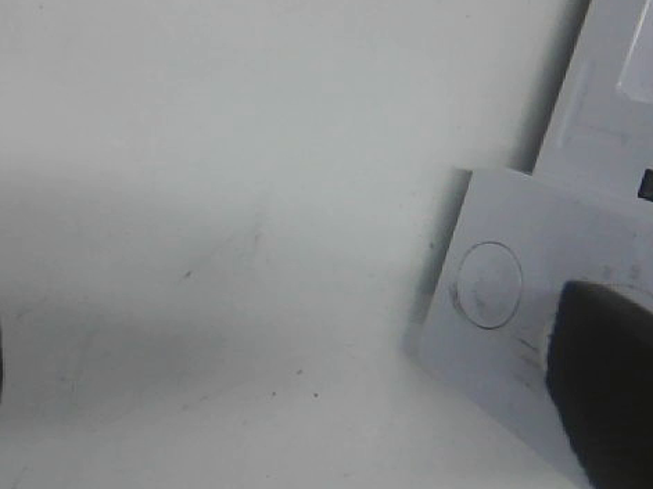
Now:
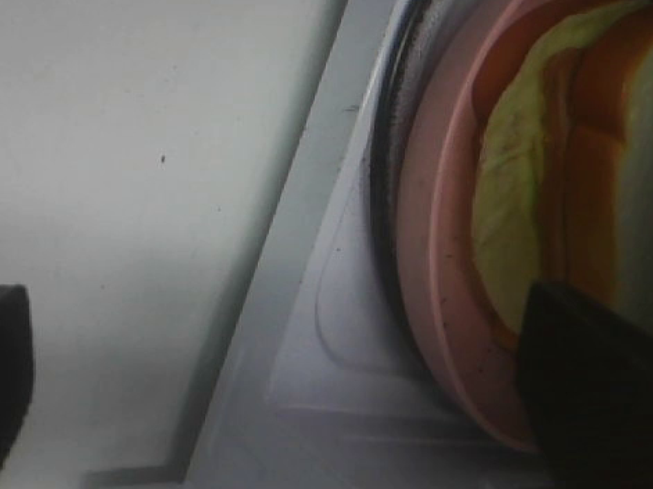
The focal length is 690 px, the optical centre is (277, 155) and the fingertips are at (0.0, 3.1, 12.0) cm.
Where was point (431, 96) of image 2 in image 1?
out of view
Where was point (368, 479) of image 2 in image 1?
out of view
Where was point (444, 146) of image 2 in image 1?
out of view
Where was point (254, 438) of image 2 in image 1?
[611, 120]
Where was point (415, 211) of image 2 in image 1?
out of view
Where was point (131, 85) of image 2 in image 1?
out of view
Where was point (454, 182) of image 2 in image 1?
out of view
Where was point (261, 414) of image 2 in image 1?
[614, 100]
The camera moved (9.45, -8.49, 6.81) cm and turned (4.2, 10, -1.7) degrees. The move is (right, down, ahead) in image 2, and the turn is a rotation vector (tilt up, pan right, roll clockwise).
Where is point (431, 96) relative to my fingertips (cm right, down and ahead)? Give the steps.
In image 1: out of view, so can't triangulate
Estimated depth ≈ 24.2 cm
Right of the camera = (x − centre x) × depth / focal length = (431 − 277) × 24.2 / 690 = 5.4 cm
Down from the camera = (y − centre y) × depth / focal length = (96 − 155) × 24.2 / 690 = -2.1 cm
Offset = (right, down, depth) − fingertips = (5.4, -2.1, 24.2) − (0.0, 3.1, 12.0) = (5.4, -5.2, 12.2) cm
Between the fingers? no
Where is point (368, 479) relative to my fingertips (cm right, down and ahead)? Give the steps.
In image 1: out of view, so can't triangulate
Estimated depth ≈ 21.8 cm
Right of the camera = (x − centre x) × depth / focal length = (368 − 277) × 21.8 / 690 = 2.9 cm
Down from the camera = (y − centre y) × depth / focal length = (479 − 155) × 21.8 / 690 = 10.2 cm
Offset = (right, down, depth) − fingertips = (2.9, 10.2, 21.8) − (0.0, 3.1, 12.0) = (2.9, 7.1, 9.8) cm
Between the fingers? no
